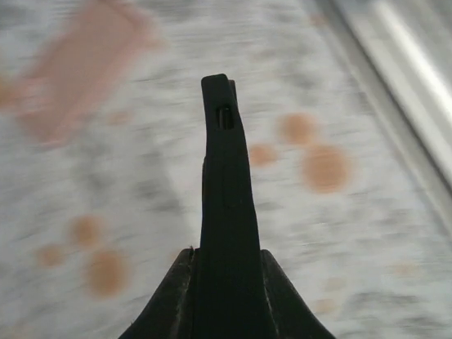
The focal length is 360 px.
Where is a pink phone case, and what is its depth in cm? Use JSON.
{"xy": [73, 77], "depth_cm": 33.9}
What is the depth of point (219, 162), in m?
0.097
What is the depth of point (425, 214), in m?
0.274
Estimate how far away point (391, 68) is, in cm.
30.0
